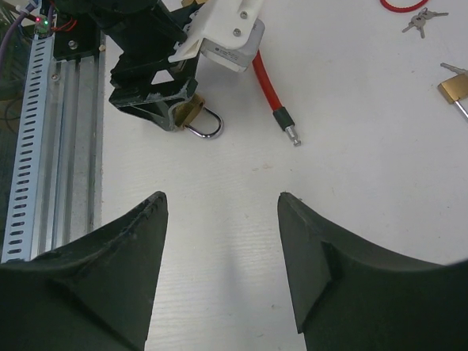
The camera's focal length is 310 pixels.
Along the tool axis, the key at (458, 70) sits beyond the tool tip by 0.233 metres.
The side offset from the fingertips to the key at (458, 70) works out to 0.275 metres right.
